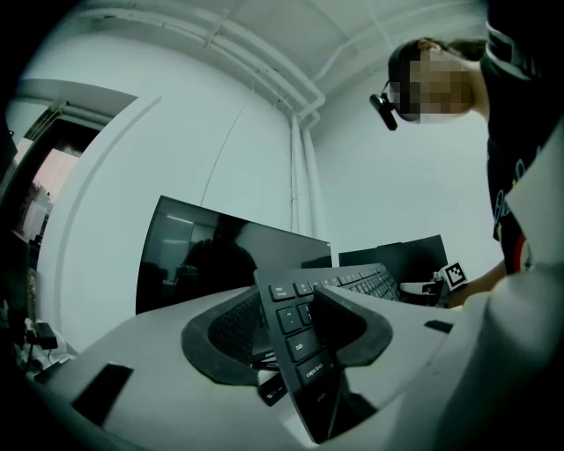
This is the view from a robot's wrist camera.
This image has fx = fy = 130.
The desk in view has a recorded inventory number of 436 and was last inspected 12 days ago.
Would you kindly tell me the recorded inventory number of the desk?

It is 436.

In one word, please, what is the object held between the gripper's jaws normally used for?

Typing

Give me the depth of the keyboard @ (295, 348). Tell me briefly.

The range from the camera to the keyboard @ (295, 348) is 69 mm.

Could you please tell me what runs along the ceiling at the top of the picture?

Those are white pipes running along the ceiling.

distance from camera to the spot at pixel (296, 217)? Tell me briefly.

The spot at pixel (296, 217) appears at a camera distance of 789 mm.

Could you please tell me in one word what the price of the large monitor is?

Unknown

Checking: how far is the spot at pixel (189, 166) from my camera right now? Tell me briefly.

The spot at pixel (189, 166) sits 482 mm from the camera.

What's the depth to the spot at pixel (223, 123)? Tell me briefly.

The range from the camera to the spot at pixel (223, 123) is 663 mm.

